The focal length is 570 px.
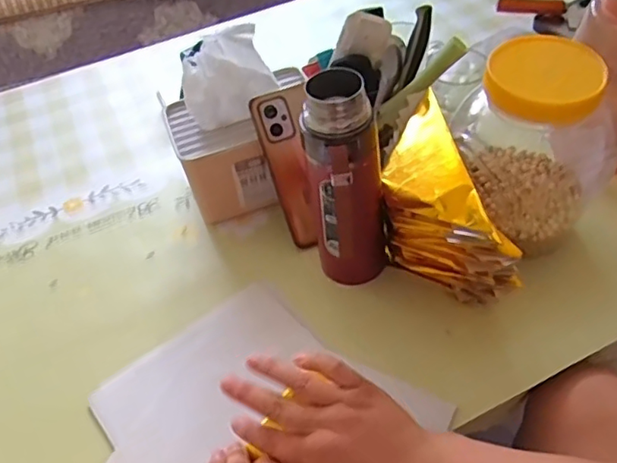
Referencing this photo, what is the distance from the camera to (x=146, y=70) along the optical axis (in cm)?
89.0

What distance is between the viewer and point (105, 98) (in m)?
0.865

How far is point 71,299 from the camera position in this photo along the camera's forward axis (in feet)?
2.039

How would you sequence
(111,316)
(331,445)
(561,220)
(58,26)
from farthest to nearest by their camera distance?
(58,26)
(111,316)
(561,220)
(331,445)

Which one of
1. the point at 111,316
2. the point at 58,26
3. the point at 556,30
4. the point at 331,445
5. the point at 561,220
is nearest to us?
the point at 331,445

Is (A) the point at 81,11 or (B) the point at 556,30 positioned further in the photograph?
(A) the point at 81,11

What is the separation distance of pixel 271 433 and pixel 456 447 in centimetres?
13.5

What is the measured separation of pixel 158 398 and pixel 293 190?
9.46 inches

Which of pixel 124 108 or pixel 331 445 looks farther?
pixel 124 108

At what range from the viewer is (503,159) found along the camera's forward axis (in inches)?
22.95

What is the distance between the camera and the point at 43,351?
0.583 meters

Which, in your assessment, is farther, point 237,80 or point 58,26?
point 58,26

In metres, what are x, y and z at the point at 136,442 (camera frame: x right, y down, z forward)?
(-0.145, 0.179, 0.492)

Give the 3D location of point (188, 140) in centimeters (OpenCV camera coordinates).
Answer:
(-12.8, -9.7, 62.1)

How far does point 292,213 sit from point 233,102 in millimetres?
135

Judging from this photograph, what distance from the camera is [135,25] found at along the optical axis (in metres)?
1.309

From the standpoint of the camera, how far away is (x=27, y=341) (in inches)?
23.32

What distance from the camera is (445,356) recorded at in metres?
0.530

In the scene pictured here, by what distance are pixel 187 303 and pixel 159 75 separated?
0.421 metres

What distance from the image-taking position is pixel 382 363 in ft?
1.790

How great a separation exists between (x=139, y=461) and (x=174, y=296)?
7.06 inches

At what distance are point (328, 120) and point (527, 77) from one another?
0.172 metres

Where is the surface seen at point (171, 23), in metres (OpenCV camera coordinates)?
(-0.315, -0.480, 1.341)
